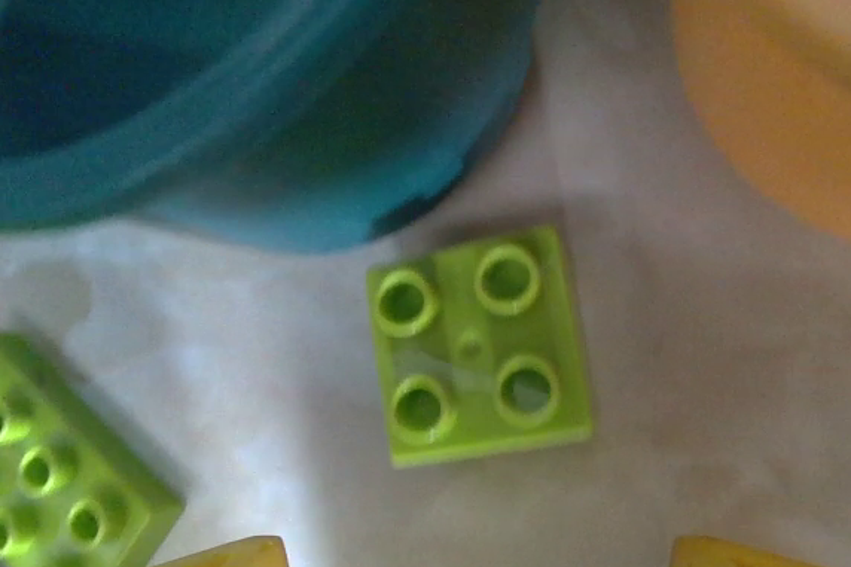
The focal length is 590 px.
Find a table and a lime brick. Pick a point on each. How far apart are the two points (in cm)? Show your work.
Table: pixel (744, 429), depth ~ 9.6 cm
Lime brick: pixel (476, 347), depth ~ 8.6 cm
Difference across the image ~ 4.6 cm
Depth difference = 9.6 - 8.6 = 1.0 cm
Straight-line distance = sqrt(difference across the image**2 + depth difference**2) = sqrt(4.6**2 + 1.0**2) = 4.7 cm
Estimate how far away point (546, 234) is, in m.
0.087
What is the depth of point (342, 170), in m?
0.071
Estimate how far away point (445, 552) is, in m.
0.107
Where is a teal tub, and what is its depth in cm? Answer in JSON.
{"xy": [223, 116], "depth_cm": 4.8}
